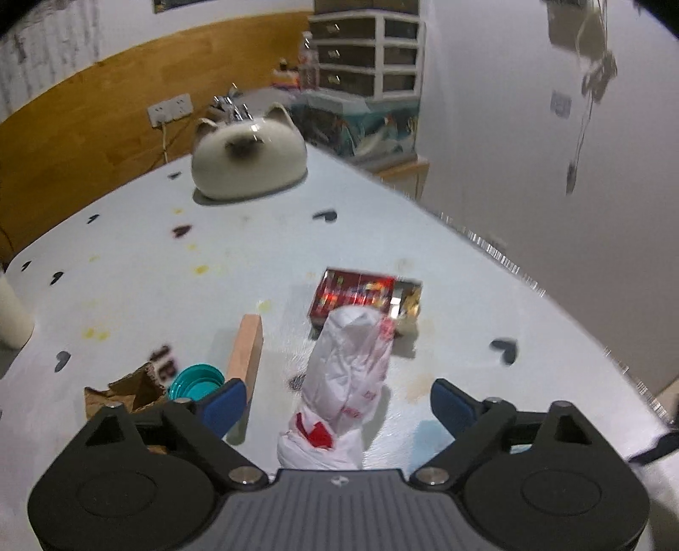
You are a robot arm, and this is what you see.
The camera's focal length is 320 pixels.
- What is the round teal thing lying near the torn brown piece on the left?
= It looks like a teal plastic lid or cap.
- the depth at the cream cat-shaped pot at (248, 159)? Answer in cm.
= 37.1
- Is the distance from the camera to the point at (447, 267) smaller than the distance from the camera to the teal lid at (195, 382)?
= nope
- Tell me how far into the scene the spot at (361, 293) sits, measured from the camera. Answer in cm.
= 26.0
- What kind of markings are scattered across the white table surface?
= Dark hearts and yellow spots
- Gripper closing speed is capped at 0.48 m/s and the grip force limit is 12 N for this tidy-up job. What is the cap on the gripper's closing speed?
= 0.48 m/s
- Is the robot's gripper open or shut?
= Open
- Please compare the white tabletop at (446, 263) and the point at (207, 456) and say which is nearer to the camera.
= point at (207, 456)
